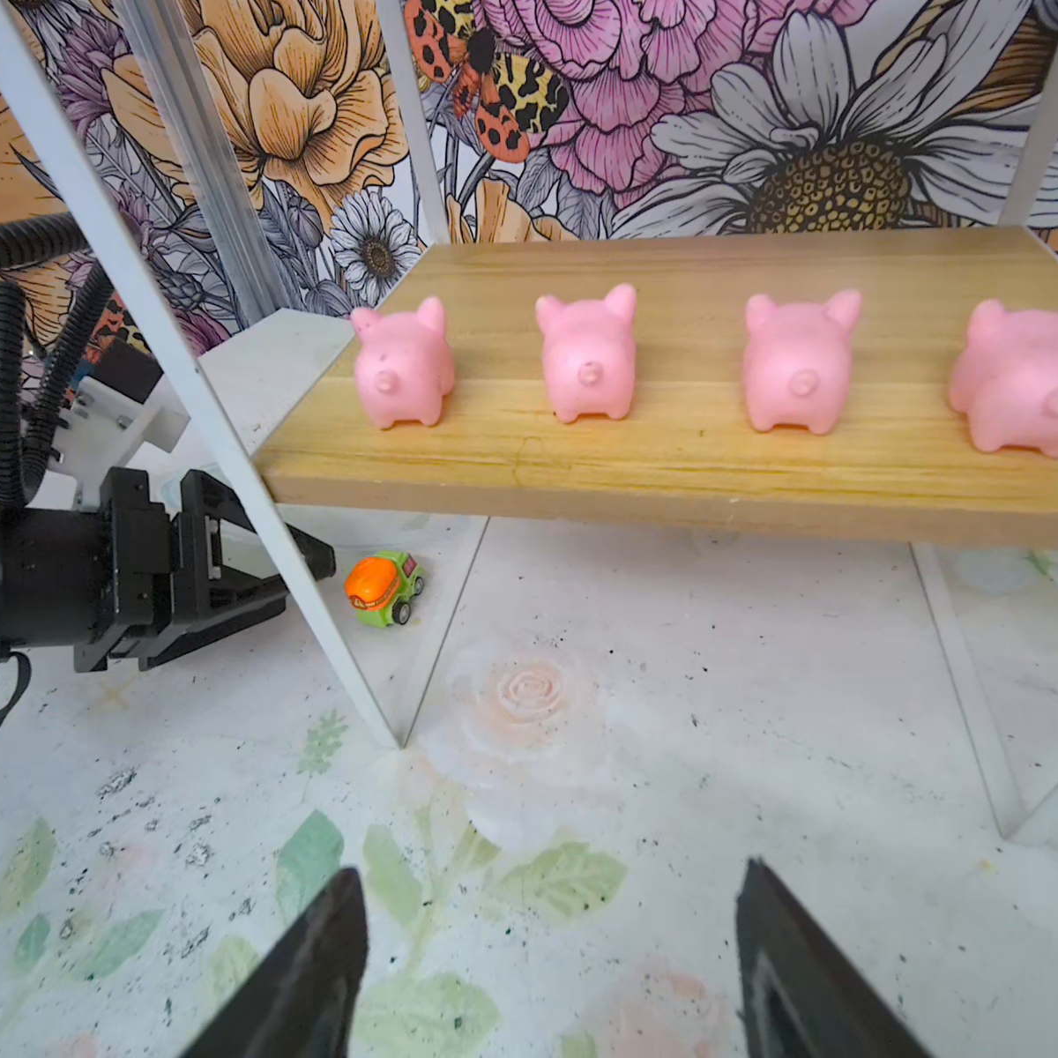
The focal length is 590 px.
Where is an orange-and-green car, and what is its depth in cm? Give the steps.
Pixel: (382, 585)
Endpoints: (366, 622), (399, 552)
Apparent span = √((399 - 366)² + (622 - 552)²) = 77 px
Actual span ≈ 4.3 cm
Depth = focal length · actual span / apparent span = 590 · 4.3 / 77 = 32.9 cm
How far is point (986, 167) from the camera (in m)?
0.365
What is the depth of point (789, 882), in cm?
24.7
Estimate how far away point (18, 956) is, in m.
0.255
